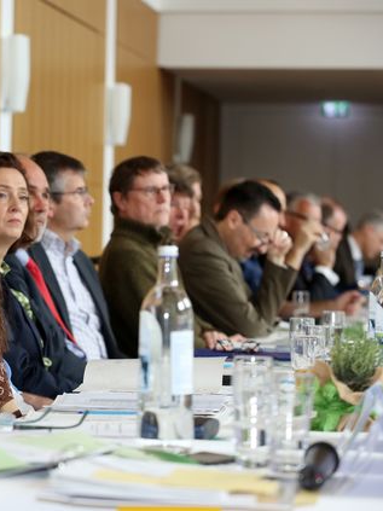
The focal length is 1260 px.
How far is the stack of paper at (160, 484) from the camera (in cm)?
189.0
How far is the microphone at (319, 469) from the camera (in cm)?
200.4
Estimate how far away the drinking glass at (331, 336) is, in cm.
378.4
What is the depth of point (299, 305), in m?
6.70
